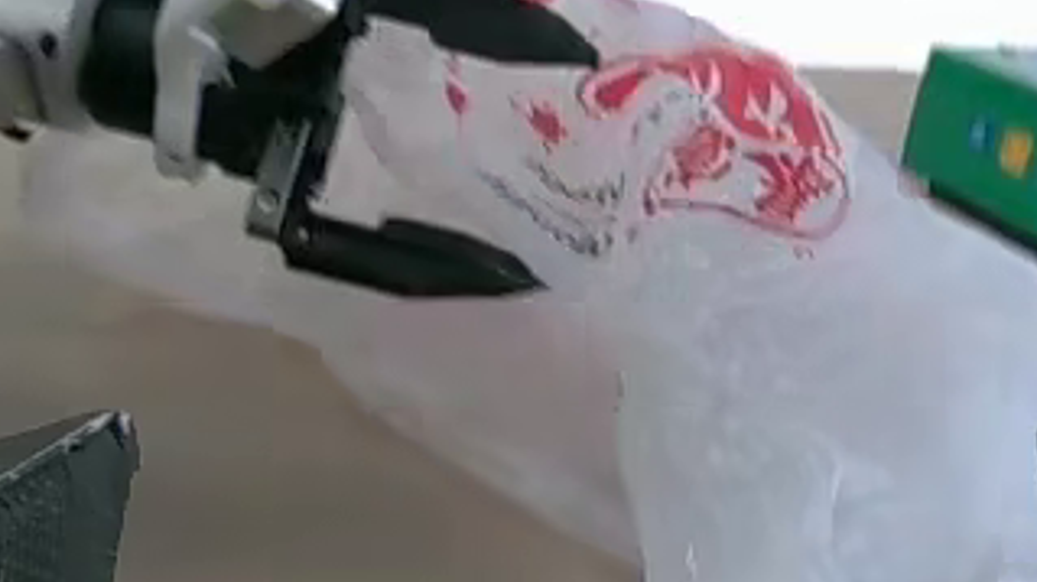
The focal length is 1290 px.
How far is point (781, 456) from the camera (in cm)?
31.1
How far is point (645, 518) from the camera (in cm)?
30.8
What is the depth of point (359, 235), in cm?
34.2
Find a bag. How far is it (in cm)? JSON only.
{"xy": [781, 378], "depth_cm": 32.0}
